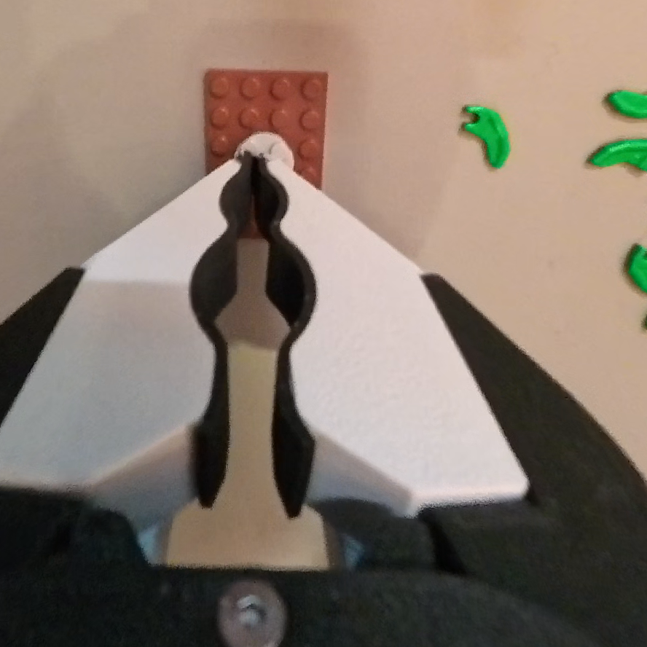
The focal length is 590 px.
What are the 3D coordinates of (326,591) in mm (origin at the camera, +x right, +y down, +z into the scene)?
(0, 22, 57)

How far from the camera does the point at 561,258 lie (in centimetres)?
17.8

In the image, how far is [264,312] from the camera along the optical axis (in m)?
0.186

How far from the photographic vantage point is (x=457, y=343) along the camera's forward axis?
0.087m

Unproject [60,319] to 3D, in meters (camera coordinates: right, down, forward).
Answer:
(-0.039, -0.001, 0.082)

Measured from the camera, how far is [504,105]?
0.499 feet

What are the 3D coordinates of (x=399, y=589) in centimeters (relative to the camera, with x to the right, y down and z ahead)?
(0.6, 2.2, 5.8)

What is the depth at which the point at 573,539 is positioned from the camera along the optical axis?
0.224ft

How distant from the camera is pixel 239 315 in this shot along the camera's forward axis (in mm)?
186

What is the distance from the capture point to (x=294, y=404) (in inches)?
3.00

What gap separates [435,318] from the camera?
0.090 metres

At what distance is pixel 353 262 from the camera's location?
3.86 inches
